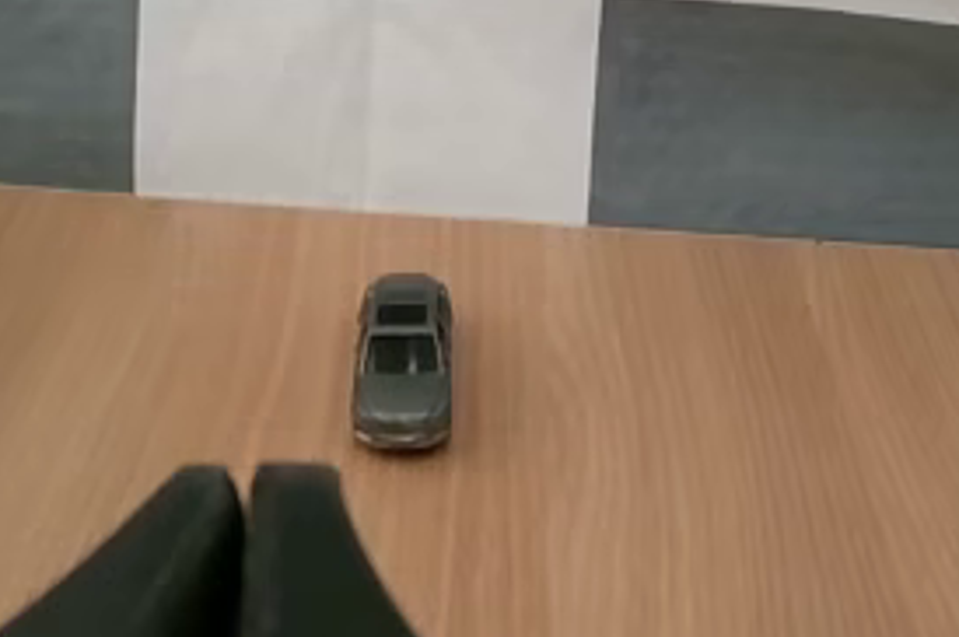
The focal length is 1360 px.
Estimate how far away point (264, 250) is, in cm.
44.6
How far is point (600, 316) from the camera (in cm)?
41.9
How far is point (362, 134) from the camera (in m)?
0.470
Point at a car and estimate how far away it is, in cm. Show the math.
Location: (400, 414)
Endpoints: (358, 362), (449, 362)
Span in the image = 449 - 358 = 91 px
True span ≈ 2.4 cm
Depth = focal length · true span / span in the image = 1360 · 2.4 / 91 = 35.9 cm
